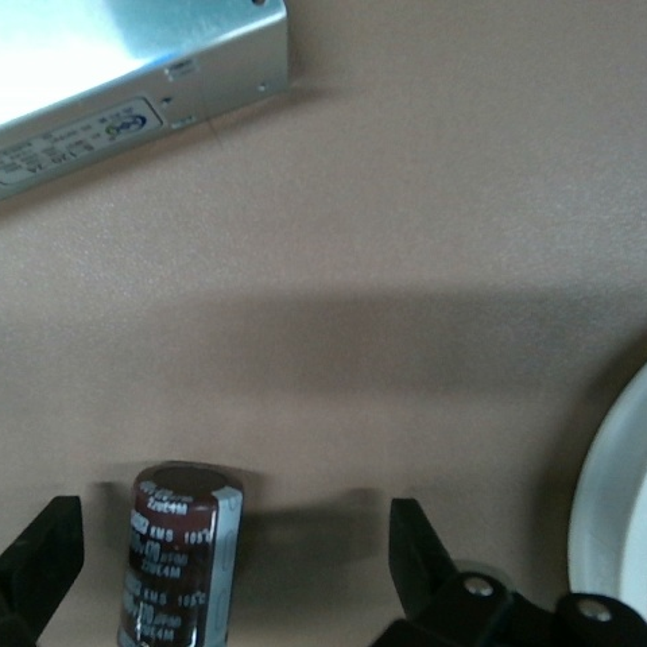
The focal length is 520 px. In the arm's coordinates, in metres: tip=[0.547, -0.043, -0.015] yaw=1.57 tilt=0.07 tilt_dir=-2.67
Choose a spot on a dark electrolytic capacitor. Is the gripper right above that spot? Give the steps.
Dark electrolytic capacitor: pixel (185, 519)
Where the gripper would land: (235, 526)
Error right in the picture ≈ -0.009 m
Error up in the picture ≈ 0.015 m
Picture right, in the arm's axes = (cos(yaw), sin(yaw)) = (cos(1.57), sin(1.57)) = (0.001, 1.000)
Picture up, in the arm's axes = (-sin(yaw), cos(yaw)) = (-1.000, 0.001)
Move = error right × picture right + error up × picture up = -0.009 × (0.001, 1.000) + 0.015 × (-1.000, 0.001) = (-0.015, -0.009) m
Goal = tip + move = (0.547, -0.043) + (-0.015, -0.009) = (0.532, -0.052) m
Length of the move = √((-0.015)² + (-0.009)²) = 0.017 m
Lined up (within 0.02 m)? 0.017 < 0.02, so yes
